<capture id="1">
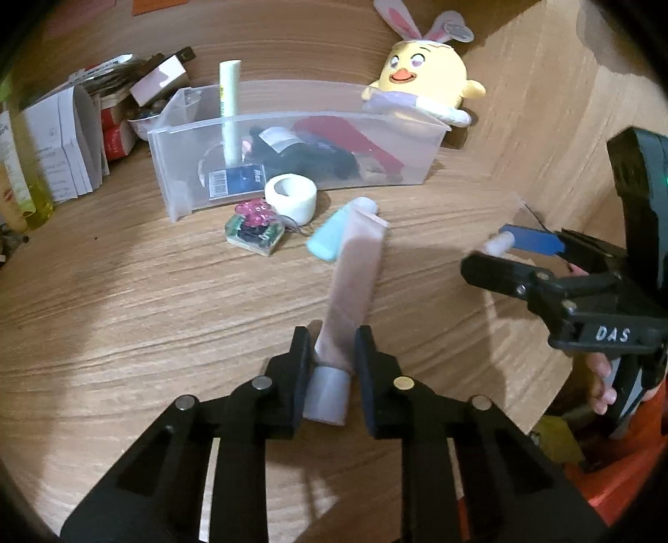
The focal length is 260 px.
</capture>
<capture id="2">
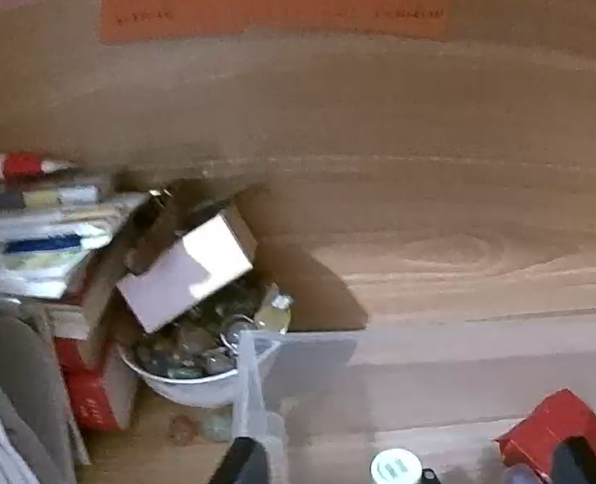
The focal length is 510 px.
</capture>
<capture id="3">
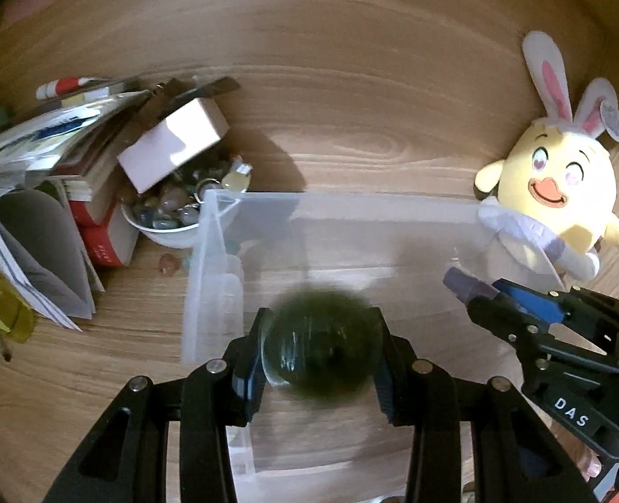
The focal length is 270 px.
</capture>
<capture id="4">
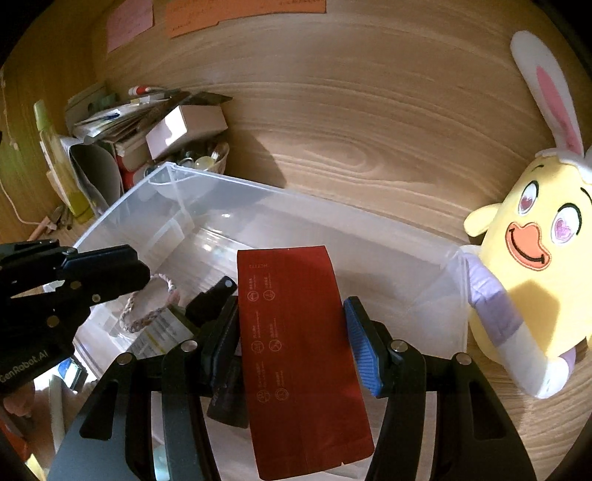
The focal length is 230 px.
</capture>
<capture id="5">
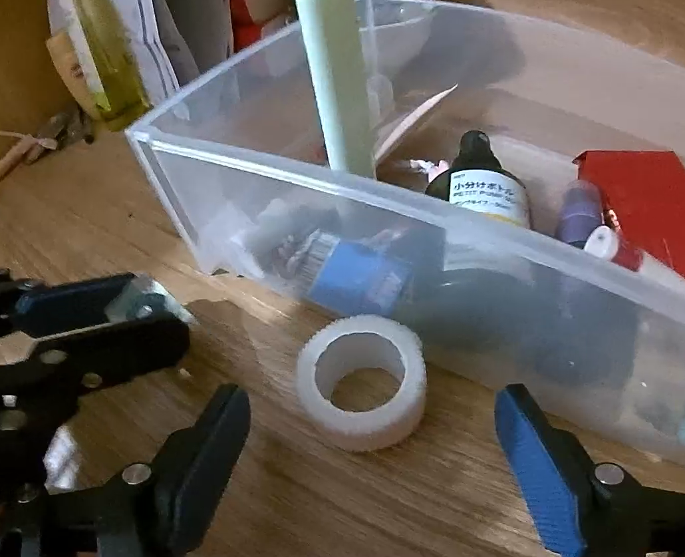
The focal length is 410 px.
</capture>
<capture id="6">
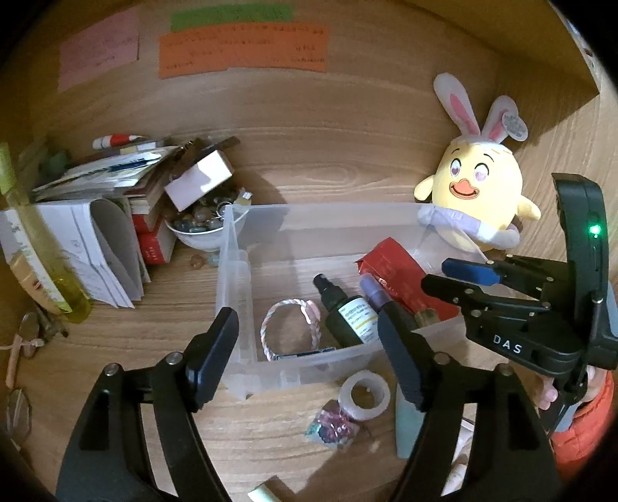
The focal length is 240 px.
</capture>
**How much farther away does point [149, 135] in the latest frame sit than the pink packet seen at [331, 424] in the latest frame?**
Roughly 97 millimetres.

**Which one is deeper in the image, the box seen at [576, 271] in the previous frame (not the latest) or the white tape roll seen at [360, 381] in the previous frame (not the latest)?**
The white tape roll.

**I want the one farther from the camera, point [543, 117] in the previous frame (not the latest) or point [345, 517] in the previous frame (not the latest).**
Point [543, 117] in the previous frame (not the latest).

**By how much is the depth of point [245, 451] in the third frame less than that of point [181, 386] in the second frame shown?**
137 millimetres.

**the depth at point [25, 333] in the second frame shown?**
Roughly 220 millimetres.

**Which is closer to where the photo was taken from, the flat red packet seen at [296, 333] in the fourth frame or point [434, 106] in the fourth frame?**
The flat red packet seen at [296, 333] in the fourth frame.

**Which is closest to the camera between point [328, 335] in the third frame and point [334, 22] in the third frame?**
Point [328, 335] in the third frame.

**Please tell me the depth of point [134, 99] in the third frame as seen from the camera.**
Roughly 130 millimetres.

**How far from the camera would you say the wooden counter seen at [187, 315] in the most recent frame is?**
Roughly 212 millimetres.

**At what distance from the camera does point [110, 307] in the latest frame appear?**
Roughly 197 millimetres.

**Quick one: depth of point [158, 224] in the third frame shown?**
Roughly 165 millimetres.

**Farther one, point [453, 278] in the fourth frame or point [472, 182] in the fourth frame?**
Point [472, 182] in the fourth frame.

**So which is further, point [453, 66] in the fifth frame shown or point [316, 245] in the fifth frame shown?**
Point [453, 66] in the fifth frame shown.

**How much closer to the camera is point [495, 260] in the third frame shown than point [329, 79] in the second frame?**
71 millimetres.

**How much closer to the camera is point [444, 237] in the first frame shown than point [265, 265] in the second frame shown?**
143 millimetres.

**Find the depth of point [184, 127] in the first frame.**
Roughly 123 millimetres.

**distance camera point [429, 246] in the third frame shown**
Roughly 216 millimetres.

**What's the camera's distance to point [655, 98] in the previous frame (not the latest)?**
Roughly 143 millimetres.

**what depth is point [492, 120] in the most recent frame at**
Roughly 250 millimetres.

